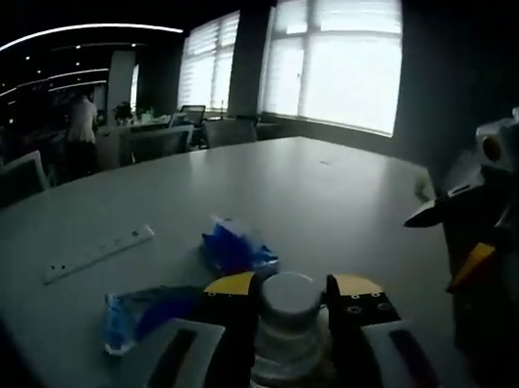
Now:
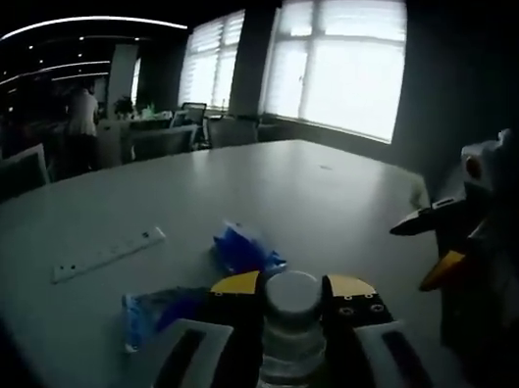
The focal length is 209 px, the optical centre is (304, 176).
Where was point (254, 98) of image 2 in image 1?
[253, 98]
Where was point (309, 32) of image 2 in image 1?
[305, 29]
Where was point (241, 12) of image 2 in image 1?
[236, 13]
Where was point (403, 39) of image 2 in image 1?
[399, 31]
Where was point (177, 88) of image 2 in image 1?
[175, 92]
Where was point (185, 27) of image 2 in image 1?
[181, 31]
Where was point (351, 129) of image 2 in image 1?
[352, 125]
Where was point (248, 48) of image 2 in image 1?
[245, 48]
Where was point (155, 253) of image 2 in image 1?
[143, 251]
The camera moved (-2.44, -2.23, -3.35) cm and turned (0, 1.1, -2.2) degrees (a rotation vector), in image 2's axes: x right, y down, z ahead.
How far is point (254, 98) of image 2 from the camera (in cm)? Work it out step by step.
Same point in image 1: (253, 98)
Lens distortion: too large to triangulate
Estimated depth ≈ 263.0 cm
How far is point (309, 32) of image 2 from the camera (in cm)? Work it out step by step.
Same point in image 1: (305, 29)
Lens distortion: too large to triangulate
Estimated depth ≈ 207.3 cm
